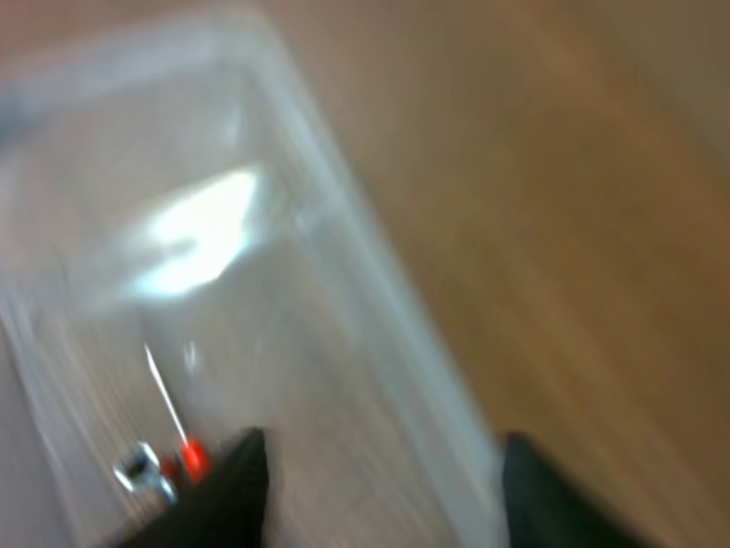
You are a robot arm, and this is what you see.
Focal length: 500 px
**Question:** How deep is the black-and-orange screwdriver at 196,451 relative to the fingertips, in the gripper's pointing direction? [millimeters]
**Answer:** Estimated 115 mm.

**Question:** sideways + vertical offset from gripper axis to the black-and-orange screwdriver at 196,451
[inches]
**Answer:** It's 3.8 in left and 4.5 in down.

